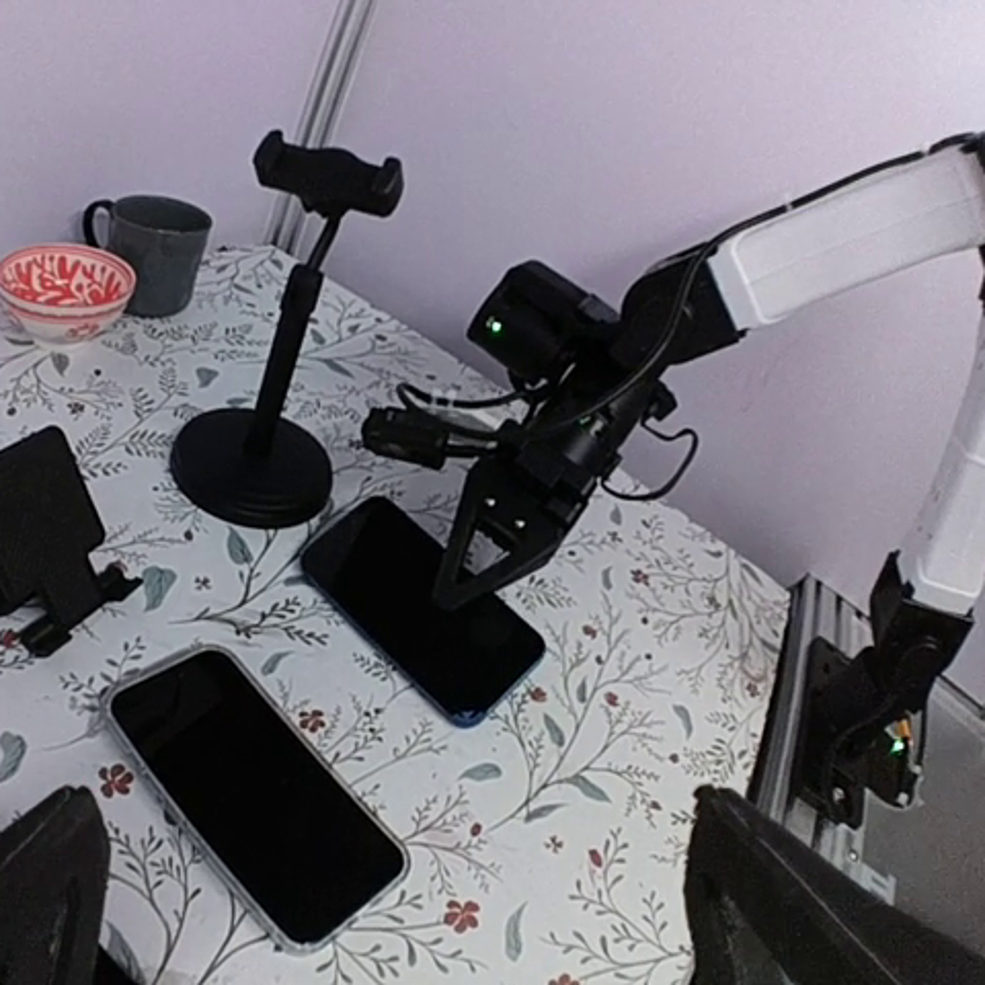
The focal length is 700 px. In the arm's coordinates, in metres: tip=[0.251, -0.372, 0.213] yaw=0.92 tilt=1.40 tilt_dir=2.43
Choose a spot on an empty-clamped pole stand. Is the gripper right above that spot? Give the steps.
Empty-clamped pole stand: at (280, 349)
Going straight down, the gripper lands: below the picture
Error right in the picture ≈ -0.036 m
Error up in the picture ≈ 0.338 m
Picture right, in the arm's axes = (cos(yaw), sin(yaw)) = (cos(0.92), sin(0.92)) = (0.606, 0.796)
Picture up, in the arm's axes = (-sin(yaw), cos(yaw)) = (-0.796, 0.606)
Move = error right × picture right + error up × picture up = -0.036 × (0.606, 0.796) + 0.338 × (-0.796, 0.606) = (-0.291, 0.176) m
New position = tip + move = (0.251, -0.372) + (-0.291, 0.176) = (-0.040, -0.196) m
Length of the move = √((-0.291)² + 0.176²) = 0.340 m
Lined up (within 0.02 m)? 0.340 ≥ 0.02, so no
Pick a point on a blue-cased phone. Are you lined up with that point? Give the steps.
Blue-cased phone: at (409, 596)
Going straight down, the gripper lands: below the picture
Error right in the picture ≈ 0.081 m
Error up in the picture ≈ 0.257 m
Picture right, in the arm's axes = (cos(yaw), sin(yaw)) = (cos(0.92), sin(0.92)) = (0.606, 0.796)
Picture up, in the arm's axes = (-sin(yaw), cos(yaw)) = (-0.796, 0.606)
Move = error right × picture right + error up × picture up = 0.081 × (0.606, 0.796) + 0.257 × (-0.796, 0.606) = (-0.155, 0.220) m
New position = tip + move = (0.251, -0.372) + (-0.155, 0.220) = (0.096, -0.152) m
Length of the move = √((-0.155)² + 0.220²) = 0.269 m
Lined up (within 0.02 m)? 0.269 ≥ 0.02, so no
